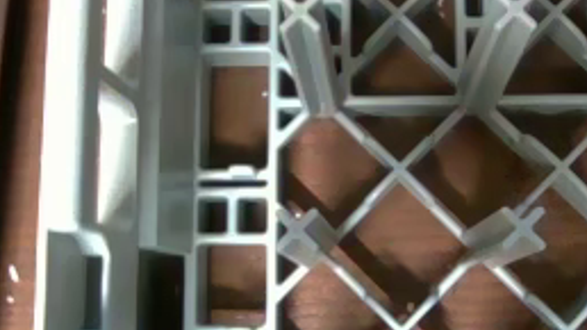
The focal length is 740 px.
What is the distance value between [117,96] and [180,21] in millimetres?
52

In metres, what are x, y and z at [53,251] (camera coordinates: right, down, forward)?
(-0.055, 0.020, 0.175)

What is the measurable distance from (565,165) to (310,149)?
0.090 meters

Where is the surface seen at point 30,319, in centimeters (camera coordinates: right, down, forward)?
(-9.5, 5.7, 27.4)

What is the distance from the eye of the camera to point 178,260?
258 millimetres

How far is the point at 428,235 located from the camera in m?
0.262

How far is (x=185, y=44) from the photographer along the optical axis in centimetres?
25.1

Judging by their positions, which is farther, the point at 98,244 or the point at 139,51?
the point at 139,51

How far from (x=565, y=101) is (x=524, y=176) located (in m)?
0.030

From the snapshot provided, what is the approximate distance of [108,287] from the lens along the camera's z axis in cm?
19.3

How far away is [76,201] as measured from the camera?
0.175m

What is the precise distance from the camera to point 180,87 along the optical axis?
9.64 inches

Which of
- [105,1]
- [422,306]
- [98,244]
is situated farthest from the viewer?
[422,306]

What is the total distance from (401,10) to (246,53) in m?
0.056

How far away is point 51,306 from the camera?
173 mm

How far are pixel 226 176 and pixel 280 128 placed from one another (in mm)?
26

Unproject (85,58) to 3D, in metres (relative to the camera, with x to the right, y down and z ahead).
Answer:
(-0.050, -0.026, 0.185)

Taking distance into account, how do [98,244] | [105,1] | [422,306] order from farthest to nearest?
[422,306], [105,1], [98,244]

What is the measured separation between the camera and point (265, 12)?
26.8 centimetres

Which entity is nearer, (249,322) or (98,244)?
(98,244)

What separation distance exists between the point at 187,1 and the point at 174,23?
1.7cm

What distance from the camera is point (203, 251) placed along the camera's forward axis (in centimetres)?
26.2

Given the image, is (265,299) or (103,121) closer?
(103,121)
